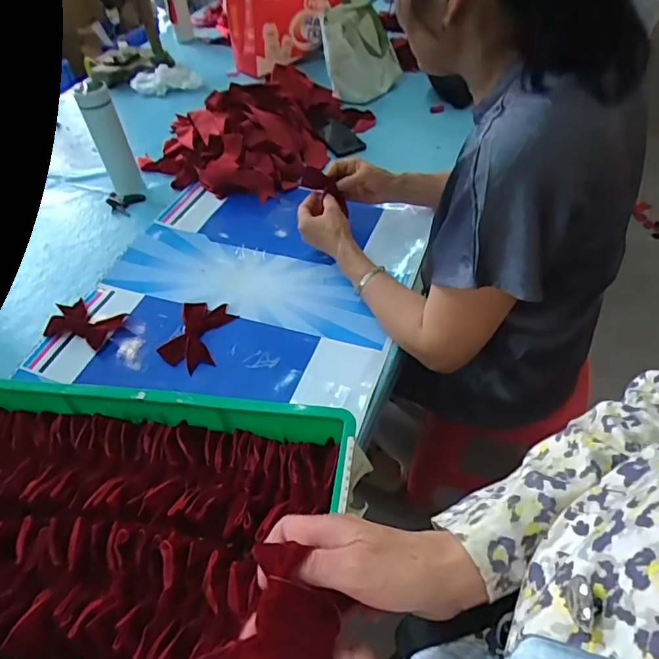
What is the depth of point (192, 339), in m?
0.786
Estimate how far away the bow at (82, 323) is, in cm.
82.2
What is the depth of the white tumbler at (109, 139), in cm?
102.8
